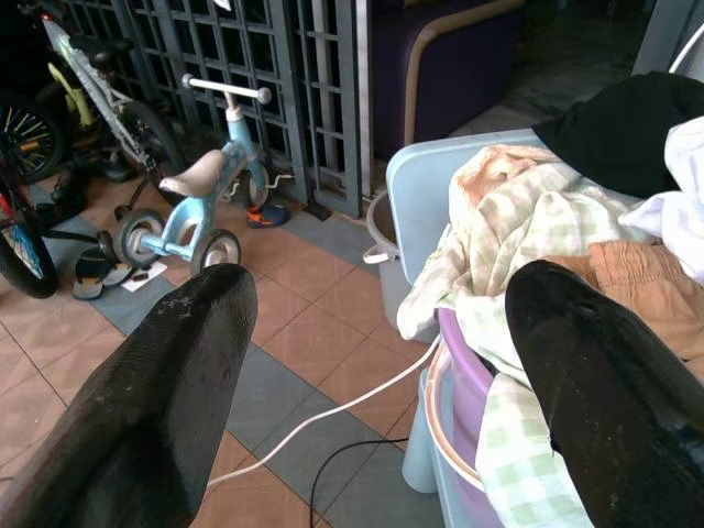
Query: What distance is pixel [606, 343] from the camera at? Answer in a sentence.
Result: Pixel [606, 343] sits 6.8 centimetres from the camera.
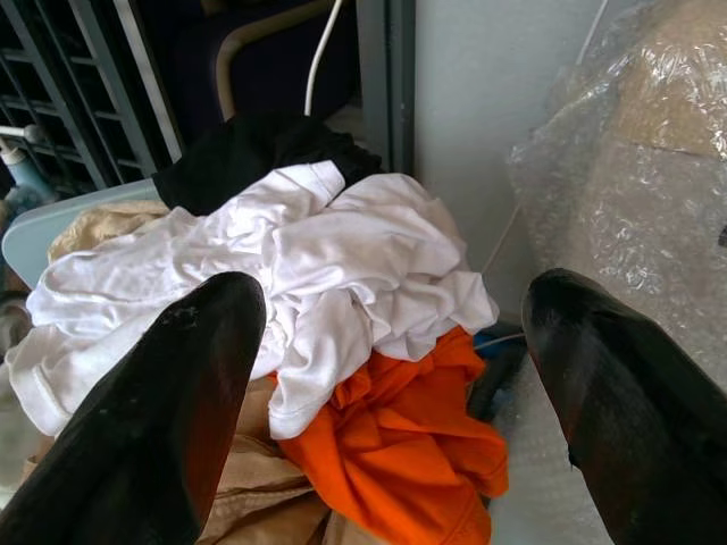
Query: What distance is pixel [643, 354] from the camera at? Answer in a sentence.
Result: Pixel [643, 354] sits 6.5 centimetres from the camera.
